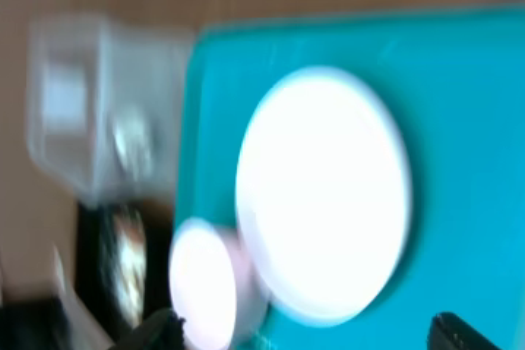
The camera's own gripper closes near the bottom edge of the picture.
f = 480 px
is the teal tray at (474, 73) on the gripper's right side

yep

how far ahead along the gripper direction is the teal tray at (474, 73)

Estimated 8.0 in.

